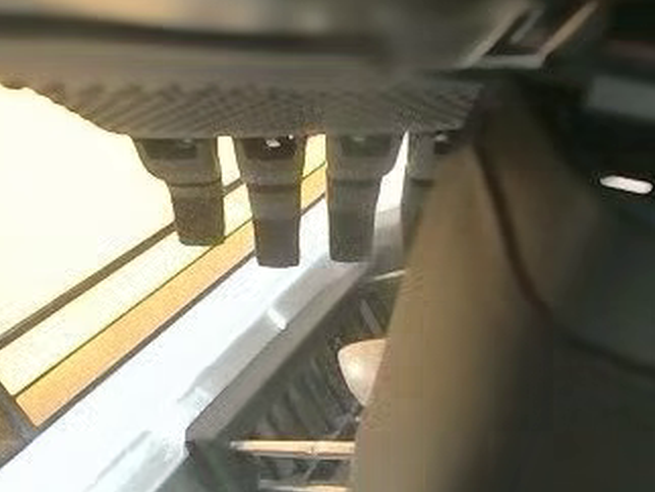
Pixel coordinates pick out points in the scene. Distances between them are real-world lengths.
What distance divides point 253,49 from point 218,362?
406mm

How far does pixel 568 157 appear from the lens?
0.051 metres

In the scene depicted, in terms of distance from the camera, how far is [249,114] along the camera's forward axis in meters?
0.075

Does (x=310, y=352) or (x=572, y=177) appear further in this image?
(x=310, y=352)

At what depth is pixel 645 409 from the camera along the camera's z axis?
0.051 m

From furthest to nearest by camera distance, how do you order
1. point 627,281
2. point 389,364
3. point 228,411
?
point 228,411
point 389,364
point 627,281

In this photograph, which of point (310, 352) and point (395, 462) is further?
point (310, 352)

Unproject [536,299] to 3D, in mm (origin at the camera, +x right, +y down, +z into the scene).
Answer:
(17, 5, 52)

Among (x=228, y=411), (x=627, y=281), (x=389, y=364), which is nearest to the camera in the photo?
(x=627, y=281)

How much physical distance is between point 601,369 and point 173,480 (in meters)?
0.393

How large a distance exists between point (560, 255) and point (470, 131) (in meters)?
0.017

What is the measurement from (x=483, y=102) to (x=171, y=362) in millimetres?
400

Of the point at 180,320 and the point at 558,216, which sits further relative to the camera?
the point at 180,320

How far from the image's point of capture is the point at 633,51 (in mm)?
53

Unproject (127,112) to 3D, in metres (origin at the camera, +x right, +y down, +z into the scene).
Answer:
(-0.024, -0.016, 0.076)

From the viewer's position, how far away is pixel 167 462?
39.4cm

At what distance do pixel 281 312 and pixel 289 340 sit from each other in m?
0.037

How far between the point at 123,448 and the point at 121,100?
1.165 feet

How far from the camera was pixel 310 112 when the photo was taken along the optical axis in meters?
0.073

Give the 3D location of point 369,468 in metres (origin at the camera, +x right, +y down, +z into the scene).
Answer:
(0.005, 0.027, 0.072)

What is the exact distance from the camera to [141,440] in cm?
38.8

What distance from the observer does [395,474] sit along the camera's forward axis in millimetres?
66

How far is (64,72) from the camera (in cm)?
6.6
